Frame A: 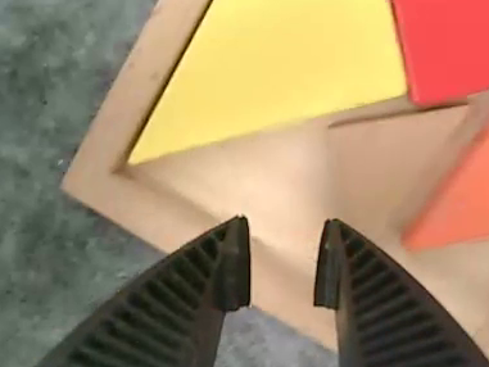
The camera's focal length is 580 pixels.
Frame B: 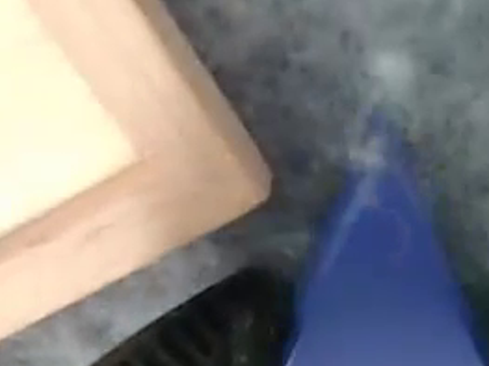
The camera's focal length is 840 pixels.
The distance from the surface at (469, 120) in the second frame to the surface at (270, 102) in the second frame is 26 mm.
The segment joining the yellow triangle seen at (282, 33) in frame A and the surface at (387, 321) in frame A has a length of 73 mm.
